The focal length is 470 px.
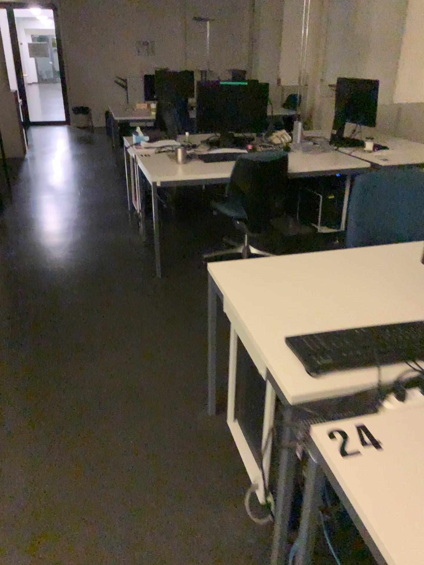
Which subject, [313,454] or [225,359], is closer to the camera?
[313,454]

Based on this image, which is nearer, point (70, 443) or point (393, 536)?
point (393, 536)

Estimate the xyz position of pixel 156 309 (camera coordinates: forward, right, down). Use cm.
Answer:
(297, -34, 21)

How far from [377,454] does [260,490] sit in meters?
0.77

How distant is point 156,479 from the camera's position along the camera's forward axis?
5.82 feet

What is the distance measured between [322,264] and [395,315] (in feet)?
1.29

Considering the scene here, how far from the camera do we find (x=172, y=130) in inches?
187

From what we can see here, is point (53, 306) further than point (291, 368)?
Yes

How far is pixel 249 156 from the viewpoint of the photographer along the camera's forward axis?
10.5 feet

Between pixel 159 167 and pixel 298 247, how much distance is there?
1.27 meters

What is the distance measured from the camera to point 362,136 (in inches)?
178

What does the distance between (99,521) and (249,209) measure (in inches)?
85.3

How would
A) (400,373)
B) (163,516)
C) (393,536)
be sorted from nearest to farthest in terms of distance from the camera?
(393,536)
(400,373)
(163,516)

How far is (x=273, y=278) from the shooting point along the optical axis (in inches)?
65.4

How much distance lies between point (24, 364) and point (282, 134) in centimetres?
278

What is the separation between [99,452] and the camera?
189cm

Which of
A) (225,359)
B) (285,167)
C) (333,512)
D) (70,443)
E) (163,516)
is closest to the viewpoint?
(333,512)

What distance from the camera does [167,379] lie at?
91.5 inches

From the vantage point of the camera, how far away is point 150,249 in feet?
12.5

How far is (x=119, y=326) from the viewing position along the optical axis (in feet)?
9.12

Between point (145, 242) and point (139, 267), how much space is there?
43cm

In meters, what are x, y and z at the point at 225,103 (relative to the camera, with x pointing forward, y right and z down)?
(3.58, 0.11, -1.30)

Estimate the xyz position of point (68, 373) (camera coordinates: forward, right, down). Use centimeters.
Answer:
(236, -71, 48)
